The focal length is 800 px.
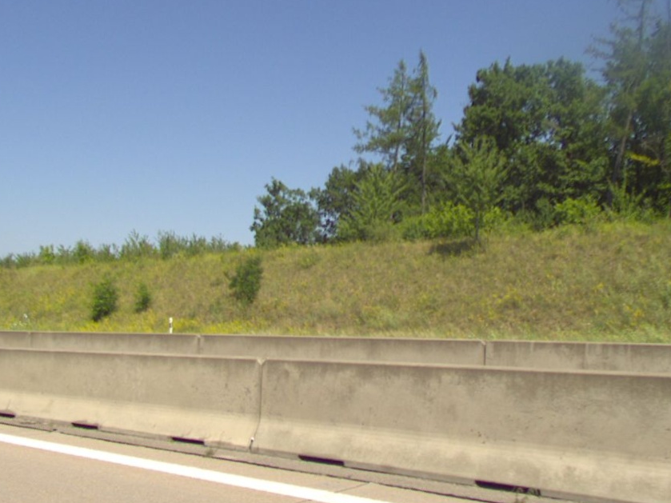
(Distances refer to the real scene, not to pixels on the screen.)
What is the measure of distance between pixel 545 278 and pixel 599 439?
30349mm

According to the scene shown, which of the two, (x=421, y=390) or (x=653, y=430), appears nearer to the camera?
(x=653, y=430)

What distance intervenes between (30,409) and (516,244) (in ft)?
104

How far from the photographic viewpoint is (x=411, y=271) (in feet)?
136

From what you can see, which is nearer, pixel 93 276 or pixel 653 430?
pixel 653 430

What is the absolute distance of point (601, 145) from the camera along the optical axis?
70.2 meters

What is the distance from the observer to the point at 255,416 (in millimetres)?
8530

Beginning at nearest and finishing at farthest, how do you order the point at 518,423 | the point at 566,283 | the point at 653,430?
the point at 653,430 < the point at 518,423 < the point at 566,283

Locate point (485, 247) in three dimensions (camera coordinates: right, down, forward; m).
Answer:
(7.40, -0.13, 40.34)

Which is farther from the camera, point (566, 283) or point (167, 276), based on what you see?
point (167, 276)

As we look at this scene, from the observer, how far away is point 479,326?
3426 centimetres

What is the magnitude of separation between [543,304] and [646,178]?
1397 inches

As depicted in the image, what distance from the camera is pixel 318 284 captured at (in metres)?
44.1

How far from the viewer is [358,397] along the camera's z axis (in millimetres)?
7790

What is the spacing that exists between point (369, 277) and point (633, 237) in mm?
13192

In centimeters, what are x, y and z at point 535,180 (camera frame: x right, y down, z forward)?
(1731, -589, 7142)

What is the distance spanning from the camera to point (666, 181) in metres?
54.2

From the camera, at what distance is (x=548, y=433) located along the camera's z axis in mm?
6569

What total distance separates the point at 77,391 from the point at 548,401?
6612mm

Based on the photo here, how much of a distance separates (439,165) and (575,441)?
72287mm

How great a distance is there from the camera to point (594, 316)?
3208 cm

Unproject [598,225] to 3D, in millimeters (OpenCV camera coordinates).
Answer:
(12728, -1157, 39950)

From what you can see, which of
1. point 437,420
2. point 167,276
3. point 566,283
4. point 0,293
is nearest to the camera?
point 437,420
